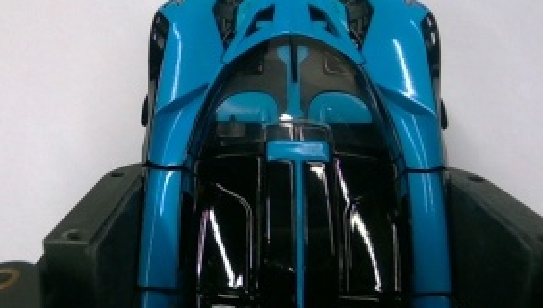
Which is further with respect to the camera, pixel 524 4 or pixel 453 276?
pixel 524 4

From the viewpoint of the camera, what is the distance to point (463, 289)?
0.079m

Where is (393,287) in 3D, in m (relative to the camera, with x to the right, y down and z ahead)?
(0.022, 0.024, 0.075)

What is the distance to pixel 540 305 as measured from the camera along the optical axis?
2.51 inches

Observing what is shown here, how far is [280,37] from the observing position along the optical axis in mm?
87

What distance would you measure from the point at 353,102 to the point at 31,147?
0.106 meters

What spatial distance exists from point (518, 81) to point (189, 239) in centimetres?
12.5

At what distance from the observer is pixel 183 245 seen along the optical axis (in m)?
0.077

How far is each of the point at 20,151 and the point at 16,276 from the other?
9.0cm

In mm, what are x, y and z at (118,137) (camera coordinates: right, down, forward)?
(-50, -5, 133)

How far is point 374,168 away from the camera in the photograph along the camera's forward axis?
0.265 feet

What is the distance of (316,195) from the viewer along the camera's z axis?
0.251 feet

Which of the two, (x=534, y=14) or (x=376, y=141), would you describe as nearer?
(x=376, y=141)

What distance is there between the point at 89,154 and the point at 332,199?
8.8 cm

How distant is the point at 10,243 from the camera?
0.121m

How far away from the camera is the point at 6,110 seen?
0.444ft

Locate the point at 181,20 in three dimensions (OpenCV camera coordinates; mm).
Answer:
(-19, -28, 88)

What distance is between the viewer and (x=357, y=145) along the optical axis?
0.267 ft

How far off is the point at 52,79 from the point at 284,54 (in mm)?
94

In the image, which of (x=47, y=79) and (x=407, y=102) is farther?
(x=47, y=79)

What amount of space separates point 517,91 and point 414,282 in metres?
0.097
